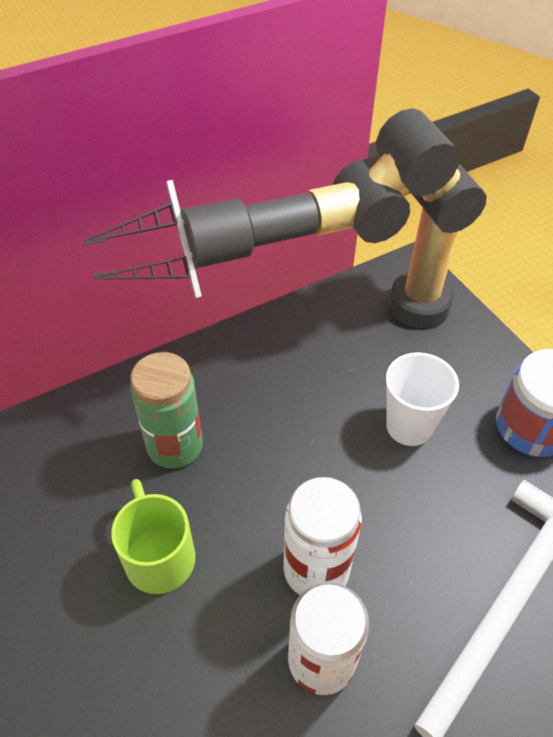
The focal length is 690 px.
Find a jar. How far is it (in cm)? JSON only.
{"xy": [167, 409], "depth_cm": 71.2}
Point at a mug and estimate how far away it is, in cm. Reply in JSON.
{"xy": [153, 540], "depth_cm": 75.0}
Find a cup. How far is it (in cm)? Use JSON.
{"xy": [419, 390], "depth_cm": 83.5}
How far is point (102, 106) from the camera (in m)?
0.82
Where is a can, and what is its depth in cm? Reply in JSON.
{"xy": [326, 637], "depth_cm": 57.4}
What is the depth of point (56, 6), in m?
3.11
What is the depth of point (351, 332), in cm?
94.0
